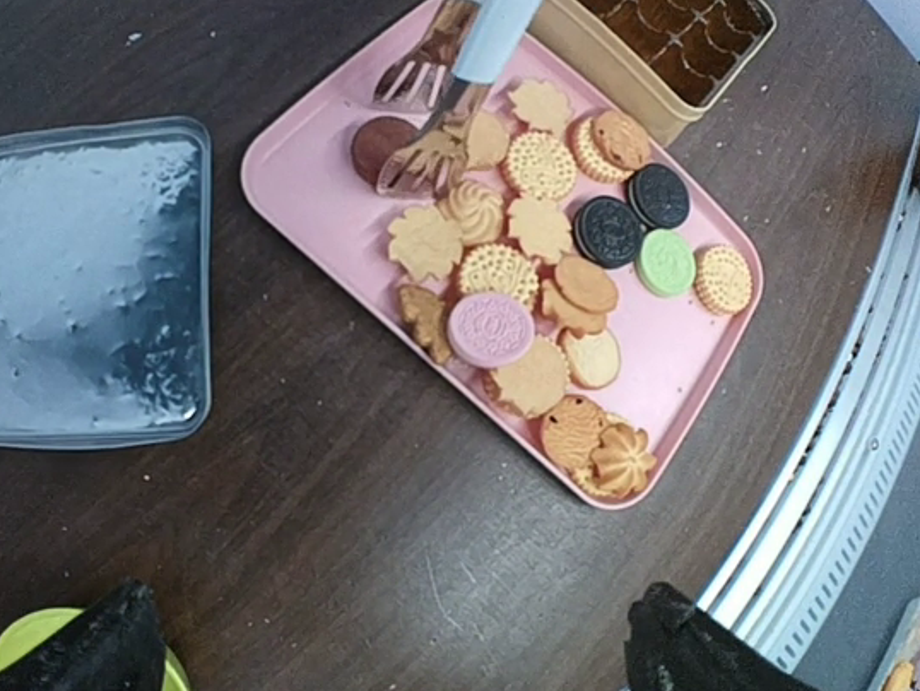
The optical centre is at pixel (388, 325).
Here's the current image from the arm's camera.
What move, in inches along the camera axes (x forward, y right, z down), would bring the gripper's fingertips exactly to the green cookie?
(9.6, 6.9, -3.7)
